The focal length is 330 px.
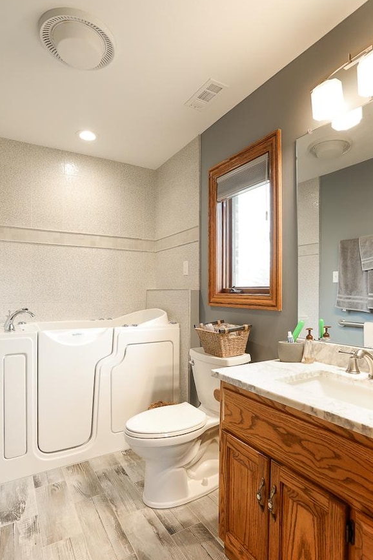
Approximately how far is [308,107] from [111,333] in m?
1.84

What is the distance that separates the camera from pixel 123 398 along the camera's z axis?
2358mm

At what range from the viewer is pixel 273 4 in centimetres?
146

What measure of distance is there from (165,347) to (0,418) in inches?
45.9

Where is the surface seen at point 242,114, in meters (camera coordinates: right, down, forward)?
(0.37, -1.07, 2.15)

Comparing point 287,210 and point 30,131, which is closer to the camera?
point 287,210

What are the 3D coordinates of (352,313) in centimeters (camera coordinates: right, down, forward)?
(72, 15, 141)

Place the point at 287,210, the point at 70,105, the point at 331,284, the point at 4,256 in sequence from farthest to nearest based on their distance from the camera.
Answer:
the point at 4,256 → the point at 70,105 → the point at 287,210 → the point at 331,284

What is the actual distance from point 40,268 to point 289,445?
2473 millimetres

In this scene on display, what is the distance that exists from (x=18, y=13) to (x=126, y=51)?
1.65ft

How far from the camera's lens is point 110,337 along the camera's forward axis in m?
2.34

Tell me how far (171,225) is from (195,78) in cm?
130

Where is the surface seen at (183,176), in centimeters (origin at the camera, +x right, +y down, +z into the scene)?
(-2, -90, 286)

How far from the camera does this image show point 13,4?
1.49 m

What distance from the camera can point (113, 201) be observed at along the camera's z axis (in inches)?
125

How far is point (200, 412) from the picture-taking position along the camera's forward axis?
1.83 meters

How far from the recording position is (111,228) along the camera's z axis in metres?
3.14

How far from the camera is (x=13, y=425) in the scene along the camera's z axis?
2.00 metres

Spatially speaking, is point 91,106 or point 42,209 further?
point 42,209

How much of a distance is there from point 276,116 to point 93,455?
2447 mm

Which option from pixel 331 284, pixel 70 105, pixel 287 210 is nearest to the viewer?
pixel 331 284

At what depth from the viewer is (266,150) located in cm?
192
